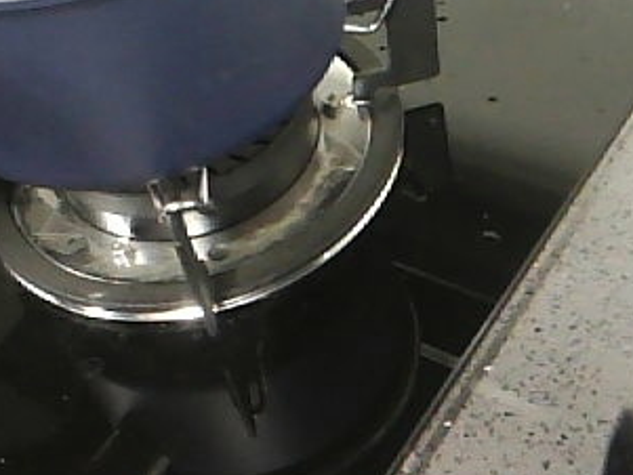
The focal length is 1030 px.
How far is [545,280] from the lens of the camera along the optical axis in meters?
0.365

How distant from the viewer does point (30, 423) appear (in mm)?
356

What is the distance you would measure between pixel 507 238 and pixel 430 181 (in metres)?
0.042

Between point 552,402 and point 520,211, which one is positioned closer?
point 552,402

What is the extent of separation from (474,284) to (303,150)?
84 millimetres

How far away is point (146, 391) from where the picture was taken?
0.356m

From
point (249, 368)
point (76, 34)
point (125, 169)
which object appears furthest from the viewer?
point (249, 368)

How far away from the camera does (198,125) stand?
12.44 inches

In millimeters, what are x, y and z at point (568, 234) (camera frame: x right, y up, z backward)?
(92, 1, -378)

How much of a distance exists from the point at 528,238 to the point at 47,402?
7.15 inches

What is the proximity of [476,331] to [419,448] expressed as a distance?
4.8 cm

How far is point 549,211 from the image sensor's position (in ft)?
1.260

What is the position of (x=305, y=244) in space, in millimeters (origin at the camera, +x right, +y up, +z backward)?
(-4, -3, -378)

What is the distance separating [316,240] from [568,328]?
0.094m

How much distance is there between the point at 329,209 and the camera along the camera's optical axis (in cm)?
38.7

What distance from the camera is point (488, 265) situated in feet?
1.217

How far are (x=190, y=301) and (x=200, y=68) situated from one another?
9.9cm

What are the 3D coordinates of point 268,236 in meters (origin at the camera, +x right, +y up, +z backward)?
(-0.018, 0.000, -0.380)

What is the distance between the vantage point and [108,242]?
38.7 cm

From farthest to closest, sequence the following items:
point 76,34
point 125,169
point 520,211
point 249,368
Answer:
point 520,211 → point 249,368 → point 125,169 → point 76,34

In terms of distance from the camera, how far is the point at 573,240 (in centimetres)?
37.5

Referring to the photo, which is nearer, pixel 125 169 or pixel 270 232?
pixel 125 169

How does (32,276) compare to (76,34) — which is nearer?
(76,34)
